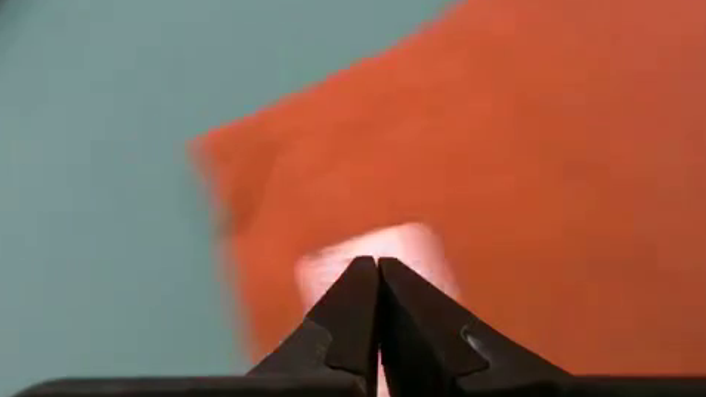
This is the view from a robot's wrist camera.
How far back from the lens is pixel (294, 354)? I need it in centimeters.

6.3 centimeters

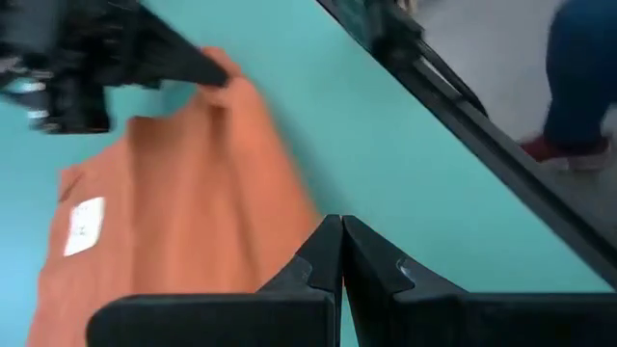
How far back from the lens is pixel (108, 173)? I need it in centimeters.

30.6 centimeters

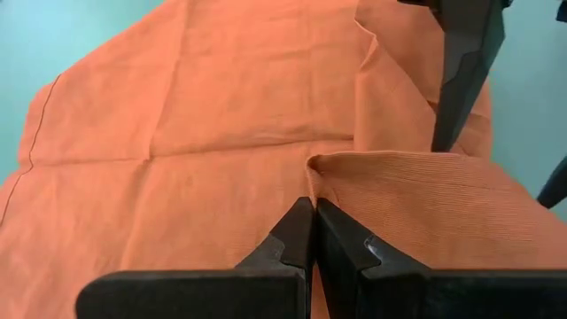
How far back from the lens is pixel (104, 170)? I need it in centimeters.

22.1 centimeters

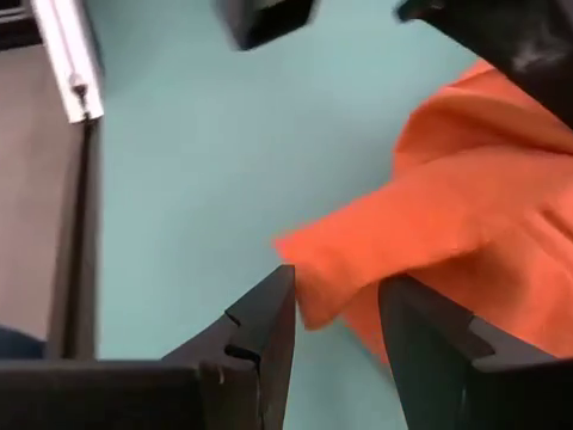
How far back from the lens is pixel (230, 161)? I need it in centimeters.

20.5 centimeters

